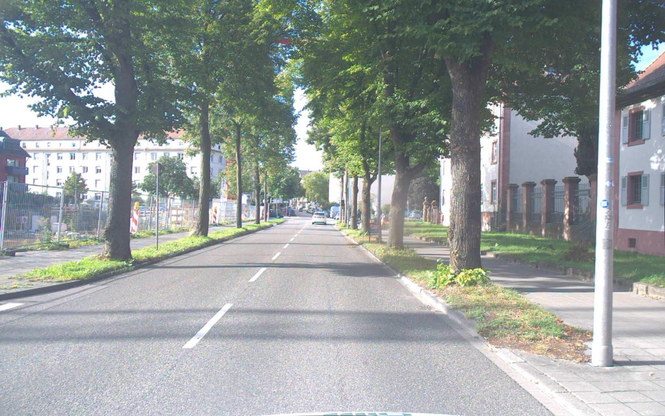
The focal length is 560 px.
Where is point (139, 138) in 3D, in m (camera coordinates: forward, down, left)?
(14.97, -1.68, 5.32)

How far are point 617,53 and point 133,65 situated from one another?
12652 millimetres

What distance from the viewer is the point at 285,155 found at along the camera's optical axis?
2049 inches

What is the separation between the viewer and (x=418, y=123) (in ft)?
66.4

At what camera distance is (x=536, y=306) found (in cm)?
882

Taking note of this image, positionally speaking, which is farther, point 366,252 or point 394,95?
point 366,252

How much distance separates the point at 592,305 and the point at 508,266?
728 centimetres

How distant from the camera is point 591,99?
17763mm

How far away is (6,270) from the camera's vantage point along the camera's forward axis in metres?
13.4

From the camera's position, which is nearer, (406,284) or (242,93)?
(406,284)

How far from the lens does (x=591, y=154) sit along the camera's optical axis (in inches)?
1230

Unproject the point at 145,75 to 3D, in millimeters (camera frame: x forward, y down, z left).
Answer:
(17388, -3841, 5970)

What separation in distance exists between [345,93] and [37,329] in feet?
78.2

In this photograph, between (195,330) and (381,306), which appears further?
(381,306)

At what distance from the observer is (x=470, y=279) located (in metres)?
10.2

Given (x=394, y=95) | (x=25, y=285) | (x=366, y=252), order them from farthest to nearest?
1. (x=366, y=252)
2. (x=394, y=95)
3. (x=25, y=285)

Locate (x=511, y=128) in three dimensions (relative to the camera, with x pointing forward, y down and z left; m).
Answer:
(46.33, -5.99, -14.38)

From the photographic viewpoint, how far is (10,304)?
360 inches

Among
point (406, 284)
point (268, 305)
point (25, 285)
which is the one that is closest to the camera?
point (268, 305)

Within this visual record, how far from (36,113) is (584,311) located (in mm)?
13379

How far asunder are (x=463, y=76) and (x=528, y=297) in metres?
4.26

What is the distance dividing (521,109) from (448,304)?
15769 mm

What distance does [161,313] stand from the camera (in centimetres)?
851
